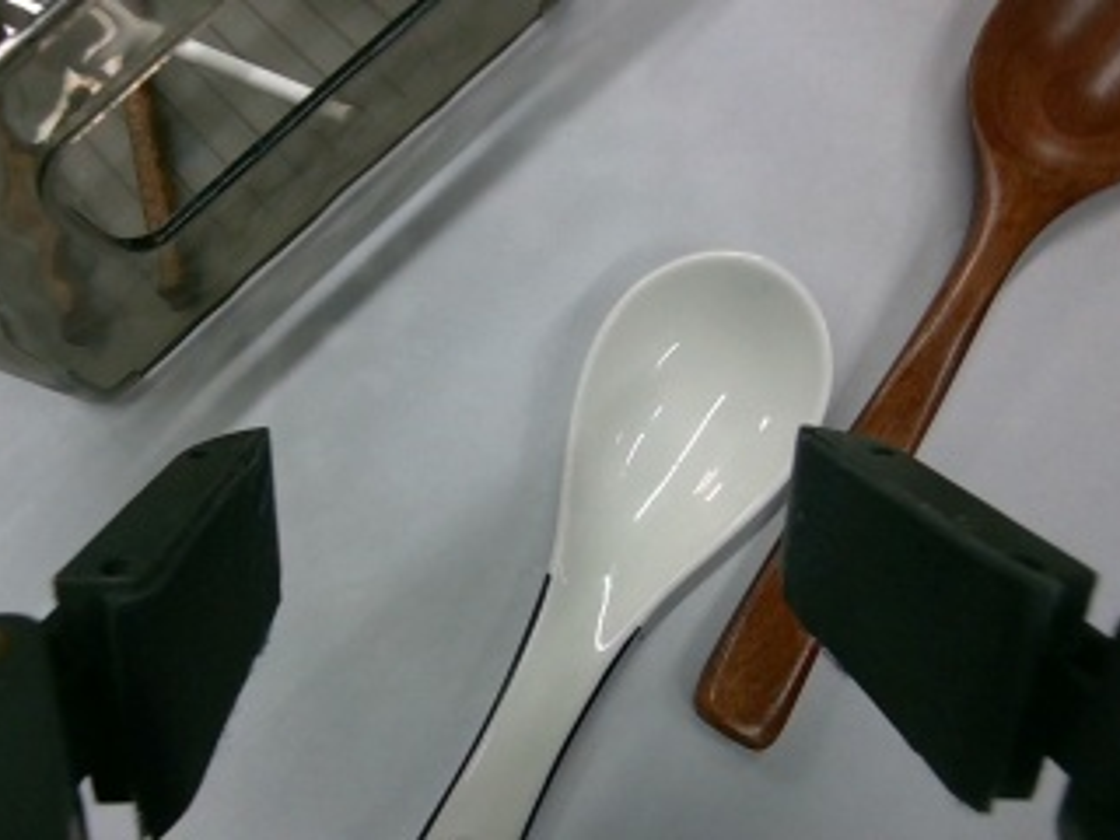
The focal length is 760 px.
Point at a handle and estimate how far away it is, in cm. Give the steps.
Position in the image: (572, 659)
Edges: (493, 711), (562, 746)
Apparent size = √((562 - 493)² + (746 - 711)²) = 77 px
Physical size ≈ 1.3 cm
Distance = focal length × physical size / apparent size = 760 × 1.3 / 77 = 12.8 cm
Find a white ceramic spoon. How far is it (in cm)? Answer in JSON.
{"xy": [705, 376], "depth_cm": 13.8}
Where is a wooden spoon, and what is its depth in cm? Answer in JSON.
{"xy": [1093, 68], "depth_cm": 14.0}
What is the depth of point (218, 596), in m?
0.079
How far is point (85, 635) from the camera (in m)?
0.064
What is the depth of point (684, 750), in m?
0.138
